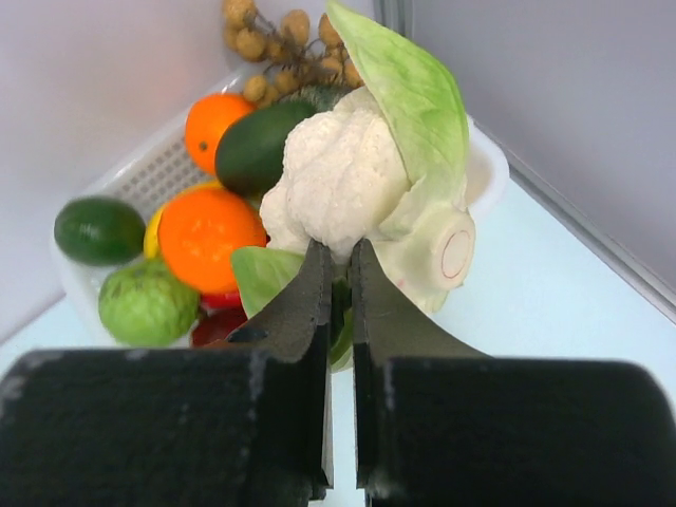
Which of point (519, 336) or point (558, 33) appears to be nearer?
point (558, 33)

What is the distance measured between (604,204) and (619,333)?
125 millimetres

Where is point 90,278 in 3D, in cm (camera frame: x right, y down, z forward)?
(-23.9, 4.1, 36.6)

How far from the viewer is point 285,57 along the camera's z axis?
35.3 cm

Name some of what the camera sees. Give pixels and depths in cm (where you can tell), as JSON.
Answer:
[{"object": "dark avocado", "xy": [259, 143], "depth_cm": 29.6}, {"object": "toy cauliflower", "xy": [349, 174]}]

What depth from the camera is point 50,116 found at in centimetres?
29.2

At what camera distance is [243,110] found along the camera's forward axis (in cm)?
33.9

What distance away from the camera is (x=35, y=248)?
13.75 inches

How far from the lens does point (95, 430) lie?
1.45 inches

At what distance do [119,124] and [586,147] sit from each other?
40.0 centimetres

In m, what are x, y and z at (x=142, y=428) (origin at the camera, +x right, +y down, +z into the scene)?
(-0.020, 0.018, 0.037)

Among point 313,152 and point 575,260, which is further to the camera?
point 575,260

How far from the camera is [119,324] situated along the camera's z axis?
1.009ft

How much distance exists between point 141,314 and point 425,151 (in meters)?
0.262

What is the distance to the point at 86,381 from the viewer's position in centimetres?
3.7

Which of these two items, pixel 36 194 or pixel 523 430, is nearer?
pixel 523 430

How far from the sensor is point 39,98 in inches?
11.06

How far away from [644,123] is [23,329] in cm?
58.5
